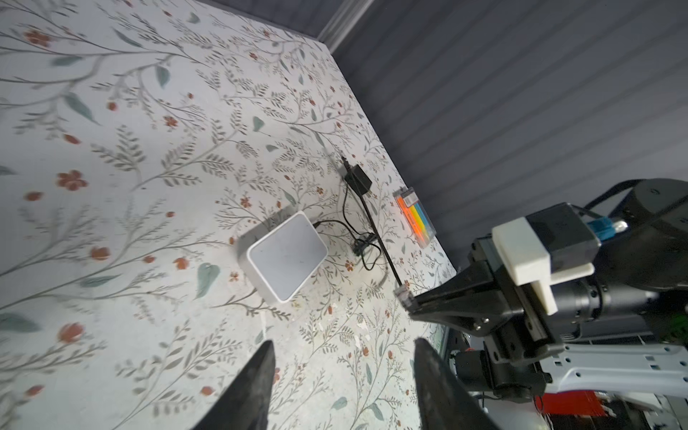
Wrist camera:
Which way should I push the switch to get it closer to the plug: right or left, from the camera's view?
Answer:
Right.
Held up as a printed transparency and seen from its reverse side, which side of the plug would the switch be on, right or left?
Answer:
Right.
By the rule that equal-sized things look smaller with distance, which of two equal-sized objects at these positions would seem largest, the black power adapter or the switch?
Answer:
The switch.
